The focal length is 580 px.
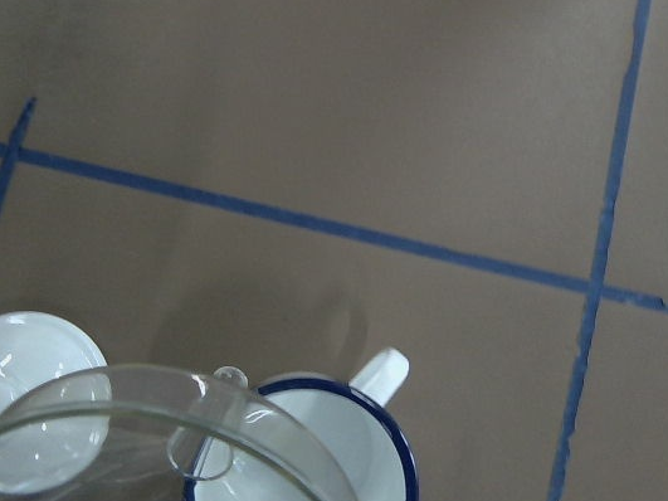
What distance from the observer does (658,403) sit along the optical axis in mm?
384

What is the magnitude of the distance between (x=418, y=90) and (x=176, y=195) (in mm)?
176

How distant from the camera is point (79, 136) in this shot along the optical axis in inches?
14.97

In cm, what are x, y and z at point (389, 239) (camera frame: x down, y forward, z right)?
(-0.7, 38.5, 3.6)

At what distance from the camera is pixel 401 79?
1.301 ft

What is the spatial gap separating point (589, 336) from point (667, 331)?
0.174 ft

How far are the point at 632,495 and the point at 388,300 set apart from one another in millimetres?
201

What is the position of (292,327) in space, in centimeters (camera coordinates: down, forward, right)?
(5.0, 37.5, -2.7)

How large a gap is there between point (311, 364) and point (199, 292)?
0.086 m

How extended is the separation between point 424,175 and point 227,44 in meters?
0.159

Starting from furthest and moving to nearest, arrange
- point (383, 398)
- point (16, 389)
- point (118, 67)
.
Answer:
point (118, 67) > point (16, 389) > point (383, 398)

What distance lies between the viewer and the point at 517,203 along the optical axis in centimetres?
39.2

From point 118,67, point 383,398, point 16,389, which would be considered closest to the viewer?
point 383,398

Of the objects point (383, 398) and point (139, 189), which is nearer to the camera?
point (383, 398)

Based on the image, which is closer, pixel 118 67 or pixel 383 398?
pixel 383 398

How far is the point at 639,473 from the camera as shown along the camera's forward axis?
0.379 metres

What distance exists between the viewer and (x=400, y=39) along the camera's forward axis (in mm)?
400

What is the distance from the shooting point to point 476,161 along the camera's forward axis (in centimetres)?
39.3

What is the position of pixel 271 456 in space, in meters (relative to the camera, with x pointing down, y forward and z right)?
(0.067, 0.188, -0.020)

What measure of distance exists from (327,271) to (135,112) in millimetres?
164

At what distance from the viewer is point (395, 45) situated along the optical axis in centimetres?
39.9

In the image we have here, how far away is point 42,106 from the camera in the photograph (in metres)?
0.381
